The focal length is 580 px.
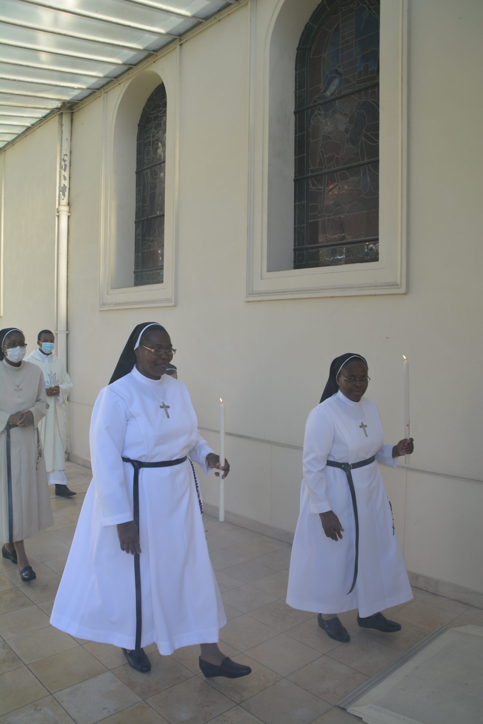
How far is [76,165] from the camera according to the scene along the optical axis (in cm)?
975

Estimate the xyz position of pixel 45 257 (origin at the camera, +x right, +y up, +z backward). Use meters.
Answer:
(-3.55, 1.89, -10.41)

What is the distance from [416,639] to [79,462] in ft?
22.9

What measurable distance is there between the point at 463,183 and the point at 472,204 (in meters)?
0.20

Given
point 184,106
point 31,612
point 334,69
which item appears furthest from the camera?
point 184,106

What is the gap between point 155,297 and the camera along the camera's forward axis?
7691 millimetres

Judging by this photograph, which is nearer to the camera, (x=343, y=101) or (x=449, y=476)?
(x=449, y=476)

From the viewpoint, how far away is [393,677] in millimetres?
3268

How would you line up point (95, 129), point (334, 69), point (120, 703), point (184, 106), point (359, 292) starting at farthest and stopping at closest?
1. point (95, 129)
2. point (184, 106)
3. point (334, 69)
4. point (359, 292)
5. point (120, 703)

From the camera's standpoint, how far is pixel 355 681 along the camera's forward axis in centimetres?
330

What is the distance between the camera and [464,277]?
439 cm

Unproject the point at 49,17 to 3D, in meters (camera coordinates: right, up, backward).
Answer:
(-2.29, 4.11, -6.88)

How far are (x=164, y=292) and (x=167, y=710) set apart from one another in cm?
533

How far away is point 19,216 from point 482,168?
9686 mm

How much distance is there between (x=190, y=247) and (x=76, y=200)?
11.9ft

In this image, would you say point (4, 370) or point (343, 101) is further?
point (343, 101)

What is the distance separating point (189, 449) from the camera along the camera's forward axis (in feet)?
11.5

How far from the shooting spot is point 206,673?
10.8ft

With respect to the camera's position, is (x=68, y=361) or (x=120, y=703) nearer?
(x=120, y=703)

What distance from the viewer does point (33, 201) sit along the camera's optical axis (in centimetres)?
1096

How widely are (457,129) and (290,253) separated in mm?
2341

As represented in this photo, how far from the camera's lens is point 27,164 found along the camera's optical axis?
36.7ft

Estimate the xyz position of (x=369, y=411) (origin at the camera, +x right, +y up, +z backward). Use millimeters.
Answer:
(858, -330, -3873)
